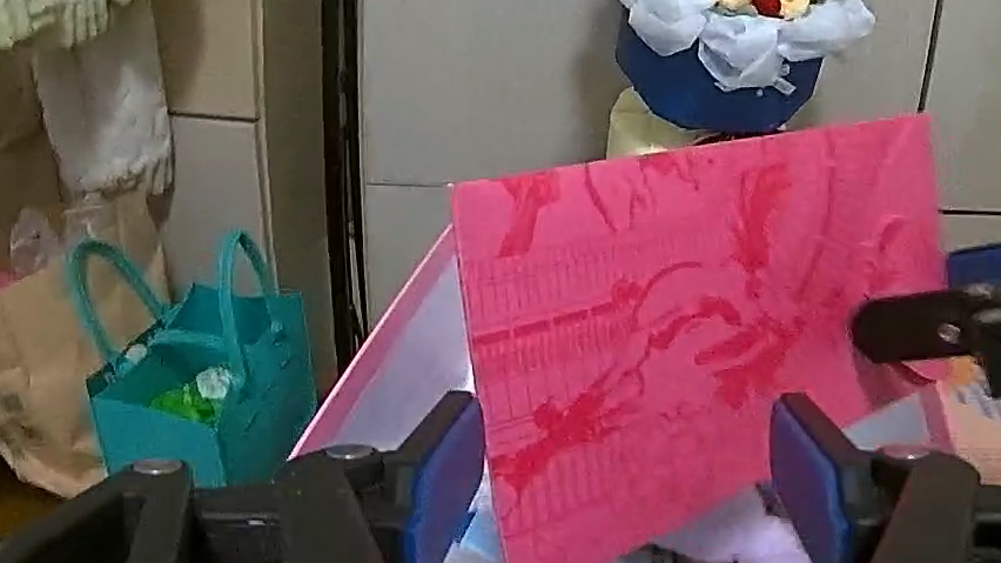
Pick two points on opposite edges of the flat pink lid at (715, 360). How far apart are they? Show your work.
Actual size ≈ 8.3 cm
Edges: (682, 149), (736, 494)
Size in pixels = sqrt((736 - 682)^2 + (494 - 149)^2) = 349 px
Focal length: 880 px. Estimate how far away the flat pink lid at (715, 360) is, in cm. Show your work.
Depth = focal length * actual size / size in pixels = 880 * 8.3 / 349 = 20.9 cm
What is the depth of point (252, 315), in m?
1.03
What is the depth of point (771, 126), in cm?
83.2
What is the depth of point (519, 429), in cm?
17.2
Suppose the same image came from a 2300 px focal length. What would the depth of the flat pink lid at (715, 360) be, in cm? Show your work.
Depth = focal length * actual size / size in pixels = 2300 * 8.3 / 349 = 54.7 cm
